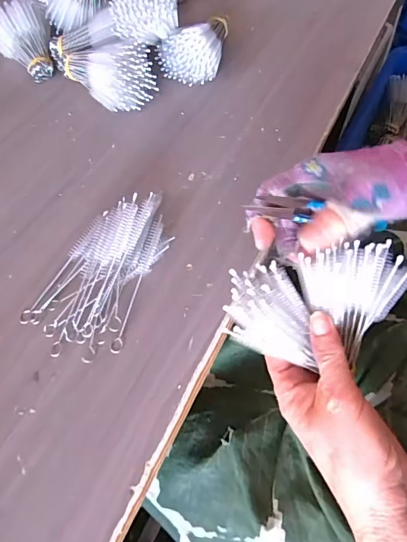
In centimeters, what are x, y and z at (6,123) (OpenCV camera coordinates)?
(-23.8, -17.9, 45.9)

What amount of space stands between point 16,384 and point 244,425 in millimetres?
189

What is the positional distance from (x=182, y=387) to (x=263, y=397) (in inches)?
4.48

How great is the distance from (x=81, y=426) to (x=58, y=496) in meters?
0.039

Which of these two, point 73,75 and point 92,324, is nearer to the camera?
point 92,324

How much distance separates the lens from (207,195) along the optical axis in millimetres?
394

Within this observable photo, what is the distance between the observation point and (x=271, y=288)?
28.7 cm

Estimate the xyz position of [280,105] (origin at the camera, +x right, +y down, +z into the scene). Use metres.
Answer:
(0.091, -0.195, 0.449)

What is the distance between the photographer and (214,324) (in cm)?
34.0

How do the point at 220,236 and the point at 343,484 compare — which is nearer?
the point at 343,484

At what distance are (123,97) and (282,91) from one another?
0.192 m

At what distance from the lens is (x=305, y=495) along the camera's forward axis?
1.177 feet

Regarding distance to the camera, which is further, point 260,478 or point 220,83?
point 220,83

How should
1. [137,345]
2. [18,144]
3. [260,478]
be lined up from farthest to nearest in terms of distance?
[18,144]
[260,478]
[137,345]

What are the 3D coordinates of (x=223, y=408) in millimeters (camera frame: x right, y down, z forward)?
(17, 116, 402)

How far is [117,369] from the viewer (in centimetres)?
32.7

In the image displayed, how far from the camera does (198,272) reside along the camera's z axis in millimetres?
359

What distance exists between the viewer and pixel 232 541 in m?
0.372

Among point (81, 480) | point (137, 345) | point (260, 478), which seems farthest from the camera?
point (260, 478)

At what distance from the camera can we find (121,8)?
1.310 ft

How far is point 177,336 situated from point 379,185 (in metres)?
0.185

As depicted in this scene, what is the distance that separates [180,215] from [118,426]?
7.02 inches

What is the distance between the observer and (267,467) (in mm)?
373
